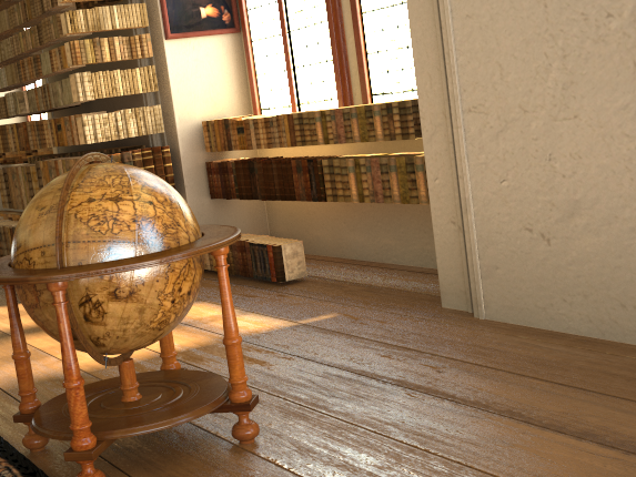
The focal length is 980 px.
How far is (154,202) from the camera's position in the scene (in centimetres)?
436

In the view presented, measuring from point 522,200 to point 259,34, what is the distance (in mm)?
4763

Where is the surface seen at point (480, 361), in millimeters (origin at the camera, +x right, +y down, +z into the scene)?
(887, 674, 5493)

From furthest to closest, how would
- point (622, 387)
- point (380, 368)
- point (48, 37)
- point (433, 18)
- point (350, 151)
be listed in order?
point (48, 37) > point (350, 151) > point (433, 18) > point (380, 368) > point (622, 387)

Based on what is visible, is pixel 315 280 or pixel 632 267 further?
pixel 315 280

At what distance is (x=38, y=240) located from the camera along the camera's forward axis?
425 cm

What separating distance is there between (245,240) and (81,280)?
15.3ft

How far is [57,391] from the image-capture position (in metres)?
5.94

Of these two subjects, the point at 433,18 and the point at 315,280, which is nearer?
the point at 433,18

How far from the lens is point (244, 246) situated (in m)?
8.83

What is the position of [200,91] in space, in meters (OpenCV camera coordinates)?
(-1.21, -1.51, 10.03)

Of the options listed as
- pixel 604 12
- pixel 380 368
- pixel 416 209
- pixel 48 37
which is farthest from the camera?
pixel 48 37

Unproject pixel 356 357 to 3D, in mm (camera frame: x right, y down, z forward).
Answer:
(227, 707, 5867)

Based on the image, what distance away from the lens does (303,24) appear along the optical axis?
926cm

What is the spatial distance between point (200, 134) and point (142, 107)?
754mm

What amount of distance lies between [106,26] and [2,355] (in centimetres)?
376

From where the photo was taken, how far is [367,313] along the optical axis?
6.99 metres

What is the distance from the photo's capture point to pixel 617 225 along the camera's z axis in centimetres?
539

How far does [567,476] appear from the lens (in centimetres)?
383

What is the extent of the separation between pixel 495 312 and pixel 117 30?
5.95 meters

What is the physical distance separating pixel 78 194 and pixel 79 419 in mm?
979

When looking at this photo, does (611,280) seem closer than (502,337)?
Yes

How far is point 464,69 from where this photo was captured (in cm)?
614
